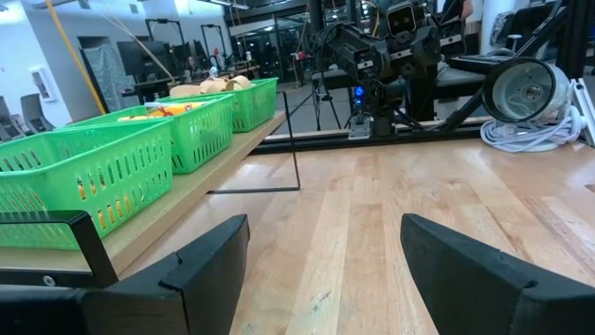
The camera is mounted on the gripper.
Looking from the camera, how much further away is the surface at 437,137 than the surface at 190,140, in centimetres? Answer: roughly 40.0 cm
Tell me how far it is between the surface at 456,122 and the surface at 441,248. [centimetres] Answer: roughly 65.9 cm
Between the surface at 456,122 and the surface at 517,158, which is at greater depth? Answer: the surface at 456,122
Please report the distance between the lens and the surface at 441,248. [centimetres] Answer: roughly 8.1 cm
